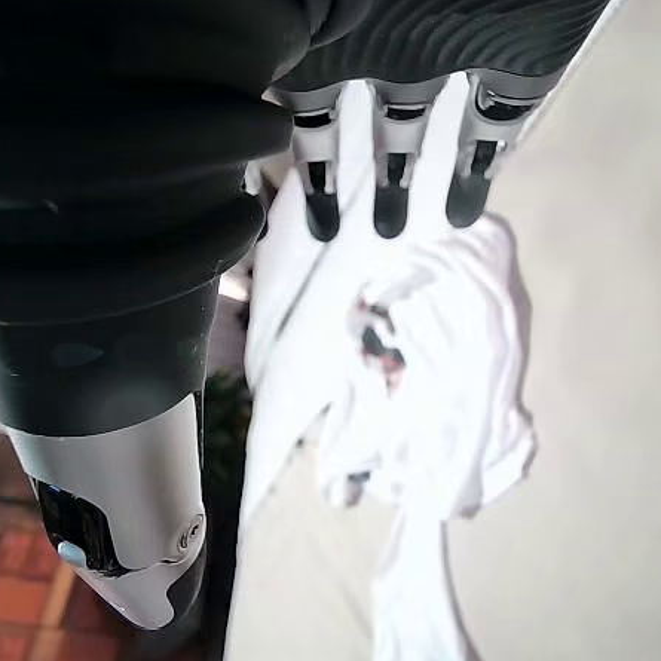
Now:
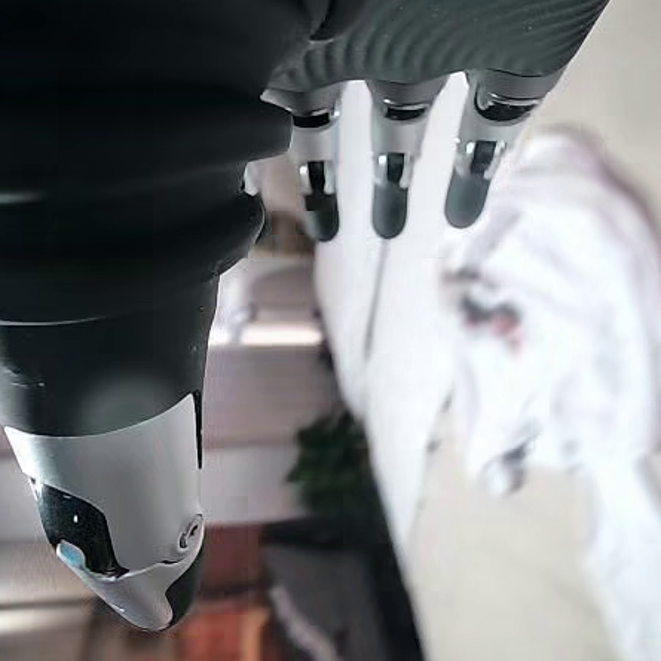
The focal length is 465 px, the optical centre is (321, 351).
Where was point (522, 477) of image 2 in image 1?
[357, 498]
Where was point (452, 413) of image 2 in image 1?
[325, 421]
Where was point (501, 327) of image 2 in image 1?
[387, 366]
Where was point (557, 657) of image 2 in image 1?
[327, 655]
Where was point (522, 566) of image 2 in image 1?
[328, 572]
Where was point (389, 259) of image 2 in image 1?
[326, 259]
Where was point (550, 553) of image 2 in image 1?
[353, 568]
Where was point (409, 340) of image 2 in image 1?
[316, 341]
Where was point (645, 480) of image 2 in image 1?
[441, 536]
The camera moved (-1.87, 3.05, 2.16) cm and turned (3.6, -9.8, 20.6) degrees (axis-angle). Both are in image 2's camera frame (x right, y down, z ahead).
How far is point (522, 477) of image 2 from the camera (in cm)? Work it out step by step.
In image 1: (357, 498)
Lens distortion: small
With the camera's turn undone = (357, 498) rotated by (-3.6, 9.8, -20.6) degrees = (498, 498)
Shift in x = 498 - 522 = -24 px
Pixels from centre = 498 - 321 = 177 px
Depth = (focal length * move right - pixels from centre * move ahead) / shift = (465 * (-1.87) - 177 * 2.16) / (-24) = (-869.55 - 382.32) / (-24) = -1251.87 / (-24) = 52.2 cm
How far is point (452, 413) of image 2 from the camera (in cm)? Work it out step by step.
In image 1: (325, 421)
Lens distortion: small
With the camera's turn undone = (325, 421) rotated by (-3.6, 9.8, -20.6) degrees = (435, 432)
Shift in y = 432 - 413 = 19 px
Pixels from centre = 432 - 351 = 81 px
Depth = (focal length * move down - pixels from centre * move ahead) / shift = (465 * 3.05 - 81 * 2.16) / 19 = (1418.25 - 174.96) / 19 = 1243.29 / 19 = 65.4 cm
